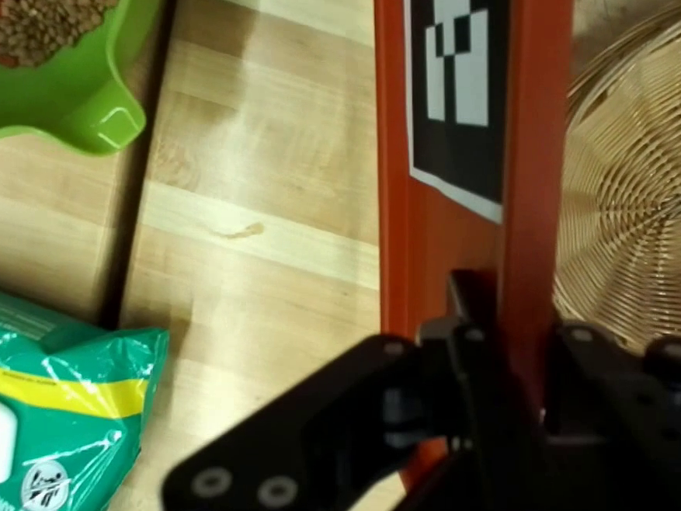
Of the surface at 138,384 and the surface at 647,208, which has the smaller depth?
surface at 647,208
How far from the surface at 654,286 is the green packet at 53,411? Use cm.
34
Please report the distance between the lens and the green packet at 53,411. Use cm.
33
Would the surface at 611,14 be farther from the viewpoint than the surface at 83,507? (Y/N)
N.
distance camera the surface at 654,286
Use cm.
29
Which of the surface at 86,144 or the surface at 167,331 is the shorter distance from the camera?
surface at 86,144
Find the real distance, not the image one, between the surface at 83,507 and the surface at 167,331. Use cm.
12
